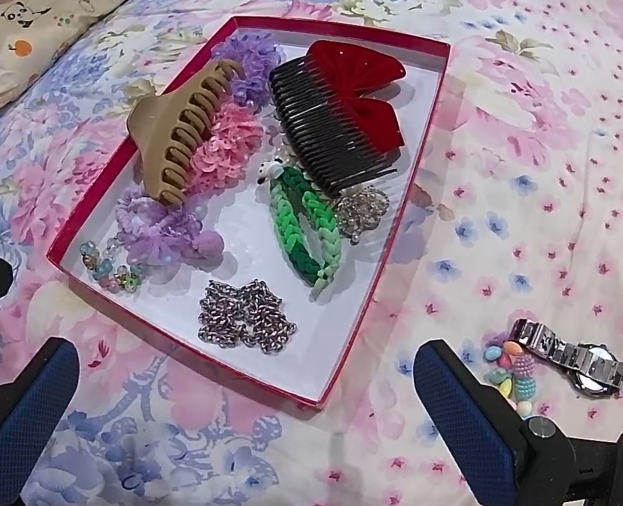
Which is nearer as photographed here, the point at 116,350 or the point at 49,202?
the point at 116,350

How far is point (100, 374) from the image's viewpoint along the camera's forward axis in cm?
21.6

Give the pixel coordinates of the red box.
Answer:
(322, 388)

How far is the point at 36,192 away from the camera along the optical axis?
0.305m

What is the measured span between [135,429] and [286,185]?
17.9 cm

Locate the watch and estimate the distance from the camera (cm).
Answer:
(573, 354), 20.3 cm

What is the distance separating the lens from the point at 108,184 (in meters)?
0.280

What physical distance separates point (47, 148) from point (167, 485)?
1.096 ft

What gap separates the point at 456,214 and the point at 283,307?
0.420ft

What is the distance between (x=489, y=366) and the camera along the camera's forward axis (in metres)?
0.217

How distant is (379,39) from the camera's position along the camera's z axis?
0.312 m

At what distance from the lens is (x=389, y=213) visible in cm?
26.1

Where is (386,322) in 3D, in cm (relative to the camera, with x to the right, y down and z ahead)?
(4.4, 4.0, 22.9)

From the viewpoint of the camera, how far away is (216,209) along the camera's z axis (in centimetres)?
27.5

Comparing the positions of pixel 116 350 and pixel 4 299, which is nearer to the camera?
pixel 116 350

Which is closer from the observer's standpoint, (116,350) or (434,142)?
(116,350)

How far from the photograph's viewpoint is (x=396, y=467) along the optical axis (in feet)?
0.637

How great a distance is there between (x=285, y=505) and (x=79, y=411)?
0.135 meters

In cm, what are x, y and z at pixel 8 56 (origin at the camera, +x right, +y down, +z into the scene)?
(-37.1, -24.5, 35.5)
